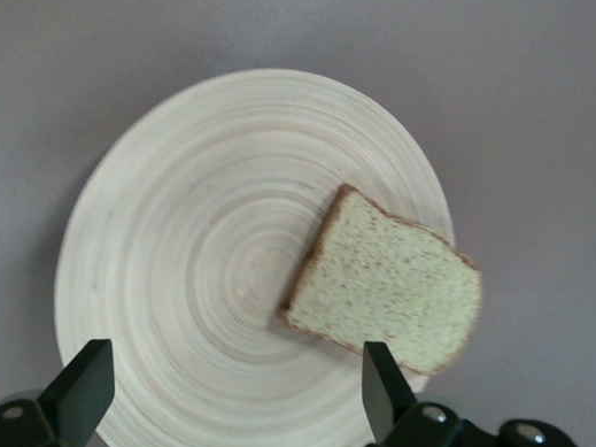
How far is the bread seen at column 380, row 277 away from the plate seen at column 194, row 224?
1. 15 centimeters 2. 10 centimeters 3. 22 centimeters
1.
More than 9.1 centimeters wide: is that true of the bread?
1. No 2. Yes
2.
